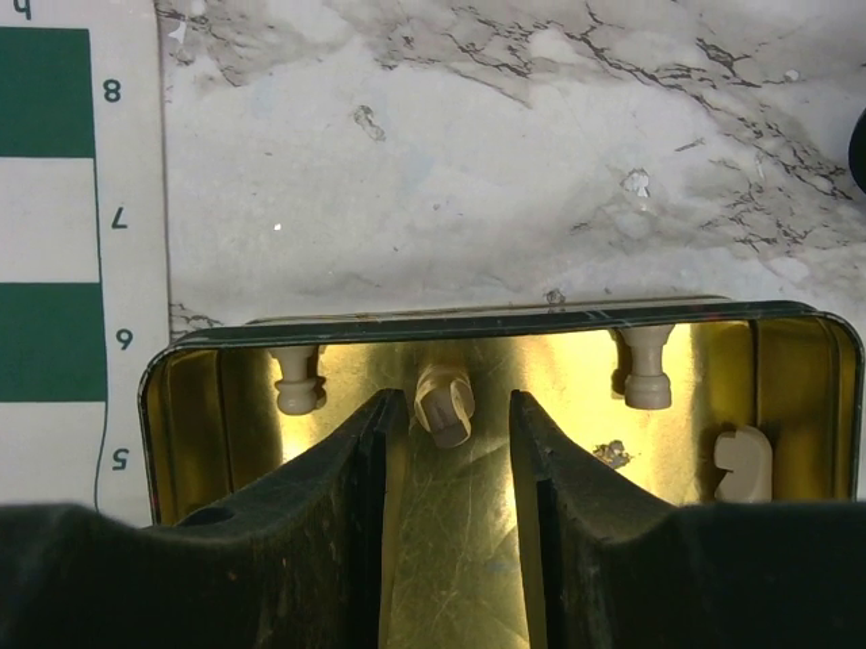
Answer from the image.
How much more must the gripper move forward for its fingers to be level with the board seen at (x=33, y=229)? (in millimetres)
~54 millimeters
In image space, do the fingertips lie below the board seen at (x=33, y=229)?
yes
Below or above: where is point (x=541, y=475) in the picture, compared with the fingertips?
below
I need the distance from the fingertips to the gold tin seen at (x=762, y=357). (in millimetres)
~103 millimeters
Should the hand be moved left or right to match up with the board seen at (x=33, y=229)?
left
